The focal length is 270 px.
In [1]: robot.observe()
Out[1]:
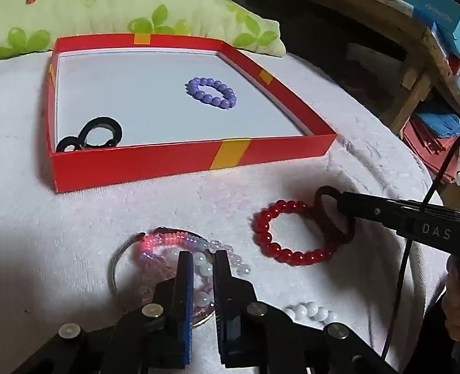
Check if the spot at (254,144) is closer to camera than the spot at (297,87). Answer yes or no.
Yes
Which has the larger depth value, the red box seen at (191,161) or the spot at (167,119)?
The spot at (167,119)
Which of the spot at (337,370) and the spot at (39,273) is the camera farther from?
The spot at (39,273)
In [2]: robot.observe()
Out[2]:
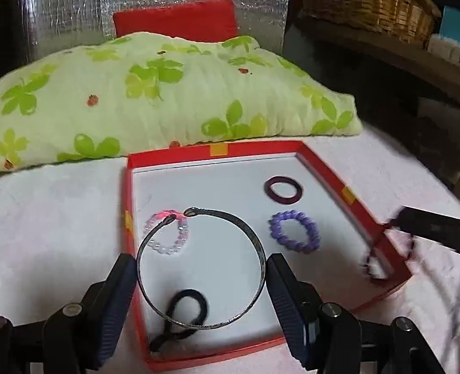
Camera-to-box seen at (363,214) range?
About 297 millimetres
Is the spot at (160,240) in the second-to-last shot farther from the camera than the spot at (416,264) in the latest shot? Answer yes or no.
No
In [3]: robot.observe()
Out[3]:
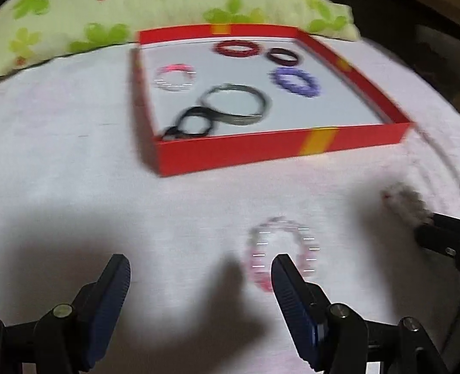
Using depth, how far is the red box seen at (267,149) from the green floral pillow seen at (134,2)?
About 350 millimetres
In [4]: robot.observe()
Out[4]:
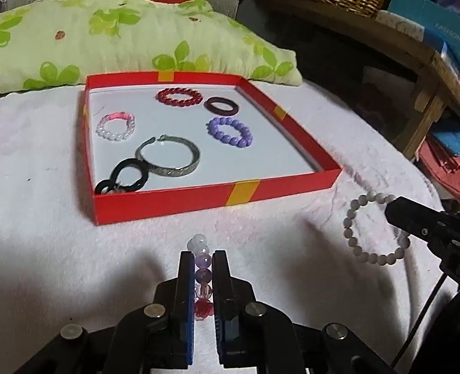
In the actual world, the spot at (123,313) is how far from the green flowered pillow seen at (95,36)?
About 429 millimetres
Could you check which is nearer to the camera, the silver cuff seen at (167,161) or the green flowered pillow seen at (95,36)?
The silver cuff
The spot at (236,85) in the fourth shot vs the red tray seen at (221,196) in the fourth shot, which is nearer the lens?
The red tray seen at (221,196) in the fourth shot
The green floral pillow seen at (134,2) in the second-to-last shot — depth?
About 331 millimetres
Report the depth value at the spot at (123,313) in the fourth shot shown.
About 148 millimetres
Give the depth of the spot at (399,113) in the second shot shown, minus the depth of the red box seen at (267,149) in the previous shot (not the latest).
610 millimetres
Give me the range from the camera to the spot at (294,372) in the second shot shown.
About 169 millimetres
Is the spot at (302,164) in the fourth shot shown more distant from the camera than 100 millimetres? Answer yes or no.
Yes
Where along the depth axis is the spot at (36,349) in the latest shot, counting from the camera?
About 108 millimetres
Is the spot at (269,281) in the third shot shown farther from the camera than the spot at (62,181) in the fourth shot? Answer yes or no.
No
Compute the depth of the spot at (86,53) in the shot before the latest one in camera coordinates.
About 343 millimetres
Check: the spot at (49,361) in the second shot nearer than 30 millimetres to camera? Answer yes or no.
No
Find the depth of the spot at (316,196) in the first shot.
About 225 millimetres
